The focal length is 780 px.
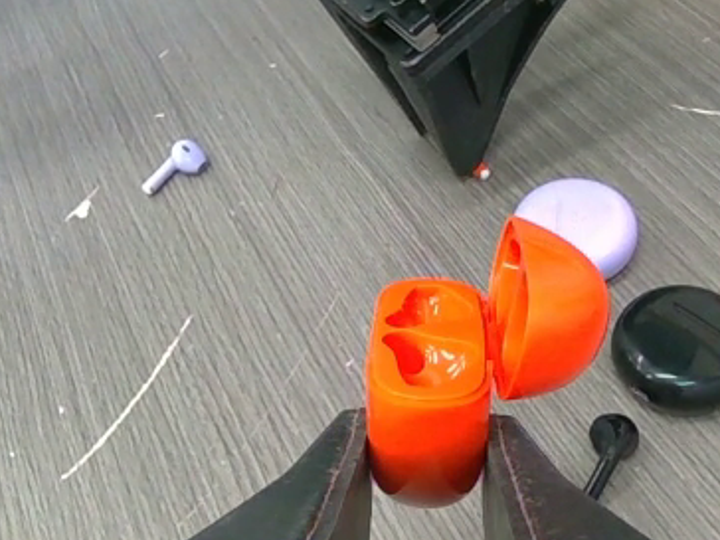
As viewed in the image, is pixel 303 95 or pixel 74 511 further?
pixel 303 95

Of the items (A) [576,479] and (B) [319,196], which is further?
(B) [319,196]

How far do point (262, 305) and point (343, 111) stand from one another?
0.123m

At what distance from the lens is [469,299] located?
139 mm

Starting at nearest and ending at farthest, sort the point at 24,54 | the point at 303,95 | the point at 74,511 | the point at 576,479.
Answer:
the point at 576,479 → the point at 74,511 → the point at 303,95 → the point at 24,54

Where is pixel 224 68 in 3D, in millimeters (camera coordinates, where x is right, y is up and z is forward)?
(-72, 108, 439)

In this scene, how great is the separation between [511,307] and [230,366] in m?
0.202

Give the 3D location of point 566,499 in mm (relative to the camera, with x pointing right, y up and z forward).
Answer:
(26, -29, 95)

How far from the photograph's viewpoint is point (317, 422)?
0.923 feet

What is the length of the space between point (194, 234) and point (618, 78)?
8.43 inches

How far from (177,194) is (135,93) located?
0.091 meters

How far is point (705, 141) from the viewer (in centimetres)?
33.8

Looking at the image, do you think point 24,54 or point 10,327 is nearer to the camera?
point 10,327

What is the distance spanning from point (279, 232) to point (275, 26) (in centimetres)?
16.2

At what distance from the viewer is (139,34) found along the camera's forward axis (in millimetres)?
476

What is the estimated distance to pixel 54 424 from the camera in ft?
0.995

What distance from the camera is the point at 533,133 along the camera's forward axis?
36.1 cm

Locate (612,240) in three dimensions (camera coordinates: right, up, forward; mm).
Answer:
(95, 11, 286)

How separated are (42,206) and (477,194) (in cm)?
20.8

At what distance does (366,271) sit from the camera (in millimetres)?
324

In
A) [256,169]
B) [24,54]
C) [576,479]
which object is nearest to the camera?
[576,479]

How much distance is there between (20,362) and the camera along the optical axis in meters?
0.327

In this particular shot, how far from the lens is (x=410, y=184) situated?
353 millimetres
